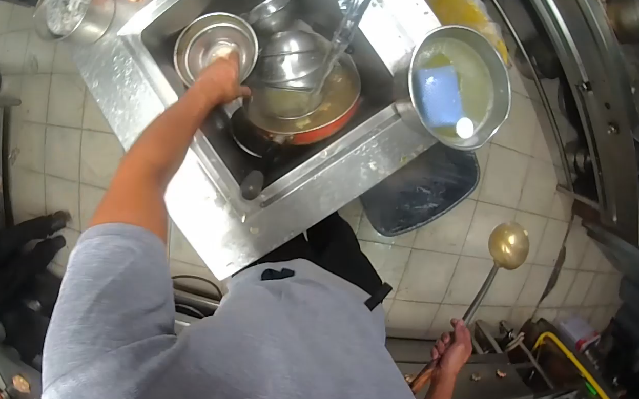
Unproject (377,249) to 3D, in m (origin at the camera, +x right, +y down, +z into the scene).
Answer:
(0.293, 0.250, 1.556)

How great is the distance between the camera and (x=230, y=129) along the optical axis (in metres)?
0.739

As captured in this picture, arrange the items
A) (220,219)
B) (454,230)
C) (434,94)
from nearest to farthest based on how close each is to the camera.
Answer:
(434,94)
(220,219)
(454,230)

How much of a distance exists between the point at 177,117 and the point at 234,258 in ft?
1.024

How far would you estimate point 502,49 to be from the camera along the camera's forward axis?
0.811 metres

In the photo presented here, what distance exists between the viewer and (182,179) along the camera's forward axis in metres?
0.557

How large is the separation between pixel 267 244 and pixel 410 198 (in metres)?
0.665

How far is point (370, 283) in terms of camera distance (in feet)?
2.266

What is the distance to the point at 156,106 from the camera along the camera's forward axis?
1.708 ft

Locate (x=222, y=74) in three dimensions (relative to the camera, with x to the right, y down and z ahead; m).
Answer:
(-0.172, -0.229, 0.525)

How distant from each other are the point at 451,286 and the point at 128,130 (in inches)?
69.27

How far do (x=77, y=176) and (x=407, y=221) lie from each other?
1668mm

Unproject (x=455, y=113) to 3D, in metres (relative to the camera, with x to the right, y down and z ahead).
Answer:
(0.239, -0.143, 0.495)

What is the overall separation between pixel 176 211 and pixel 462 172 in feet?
3.073

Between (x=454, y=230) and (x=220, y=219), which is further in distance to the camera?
(x=454, y=230)

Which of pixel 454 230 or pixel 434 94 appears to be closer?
pixel 434 94

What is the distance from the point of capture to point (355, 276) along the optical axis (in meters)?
0.687

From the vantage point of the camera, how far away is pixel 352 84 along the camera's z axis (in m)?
0.754

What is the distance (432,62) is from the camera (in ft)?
1.561

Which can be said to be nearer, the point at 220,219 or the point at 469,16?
the point at 220,219

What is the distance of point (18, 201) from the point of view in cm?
135.0

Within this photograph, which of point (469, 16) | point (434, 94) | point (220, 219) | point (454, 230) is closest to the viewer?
point (434, 94)

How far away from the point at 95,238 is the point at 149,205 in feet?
0.265
